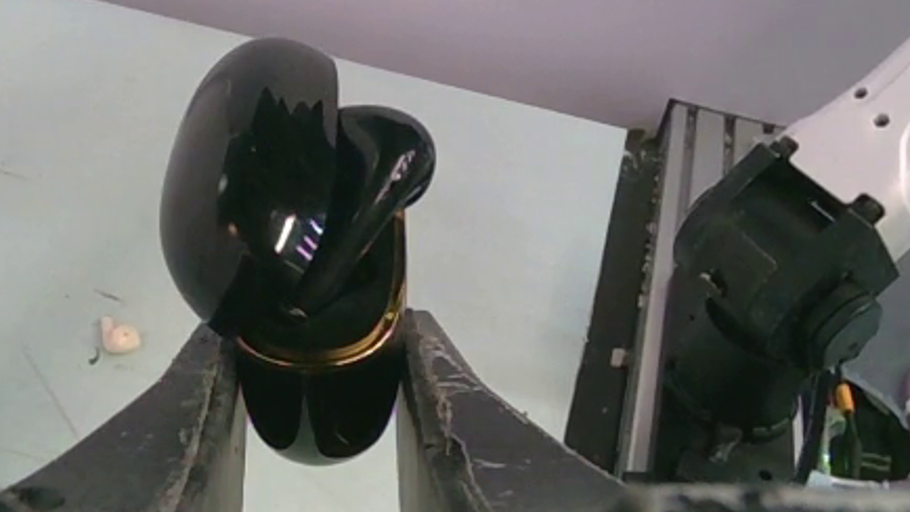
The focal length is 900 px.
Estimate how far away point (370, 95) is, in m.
0.723
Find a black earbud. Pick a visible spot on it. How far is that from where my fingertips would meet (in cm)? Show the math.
Where the fingertips would meet: pixel (331, 325), depth ≈ 14.9 cm
Black earbud: pixel (298, 173), depth ≈ 11.5 cm
Forward = object depth - fingertip depth = 11.5 - 14.9 = -3.4 cm
Right of the fingertips ≈ -0.4 cm
Down from the fingertips ≈ -2.3 cm
Distance = sqrt(forward^2 + right^2 + down^2) = sqrt((-3.4)^2 + (-0.4)^2 + (-2.3)^2) = 4.1 cm
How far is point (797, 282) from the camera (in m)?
0.387
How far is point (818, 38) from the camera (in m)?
0.671
